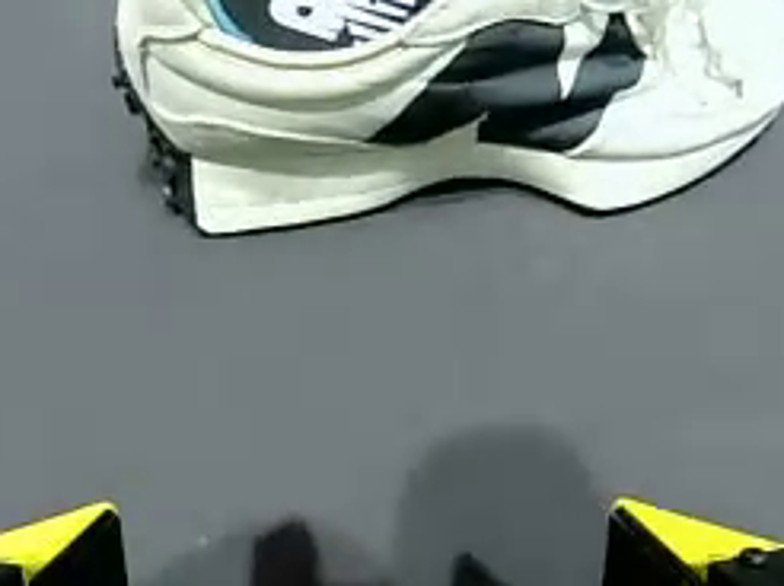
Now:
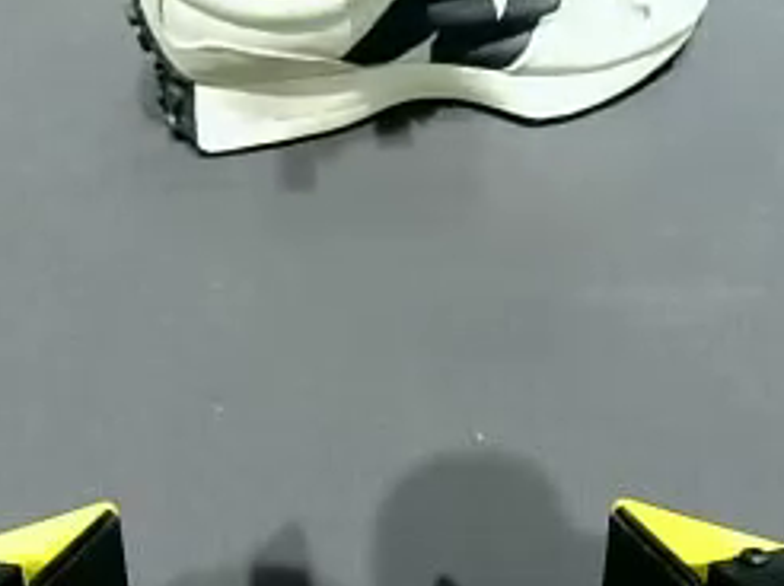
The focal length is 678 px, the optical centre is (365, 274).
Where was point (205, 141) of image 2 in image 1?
[205, 221]
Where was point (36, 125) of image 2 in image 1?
[23, 179]
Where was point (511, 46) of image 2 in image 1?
[577, 127]
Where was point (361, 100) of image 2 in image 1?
[393, 181]
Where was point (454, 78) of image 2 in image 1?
[506, 158]
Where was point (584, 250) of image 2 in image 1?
[640, 377]
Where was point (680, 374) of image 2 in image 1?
[729, 527]
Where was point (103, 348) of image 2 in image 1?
[84, 460]
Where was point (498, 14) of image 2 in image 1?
[564, 92]
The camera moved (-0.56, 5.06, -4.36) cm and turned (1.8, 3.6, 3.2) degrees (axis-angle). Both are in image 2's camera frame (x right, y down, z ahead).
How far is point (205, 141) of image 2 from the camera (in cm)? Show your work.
Match in image 1: (205, 221)
Lens distortion: small
Without the rotation = (205, 221) rotated by (-1.8, -3.6, -3.2) degrees = (157, 252)
Shift in y = 252 - 141 = 111 px
Pixels from centre = 252 - 274 = -22 px
Depth = (focal length * move down - pixels from centre * move ahead) / shift = (678 * 5.06 - (-22) * (-4.36)) / 111 = (3430.68 - 95.92) / 111 = 3334.76 / 111 = 30.0 cm
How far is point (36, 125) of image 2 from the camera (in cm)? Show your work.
Match in image 1: (23, 179)
Lens distortion: too large to triangulate
Estimated depth ~ 31.1 cm
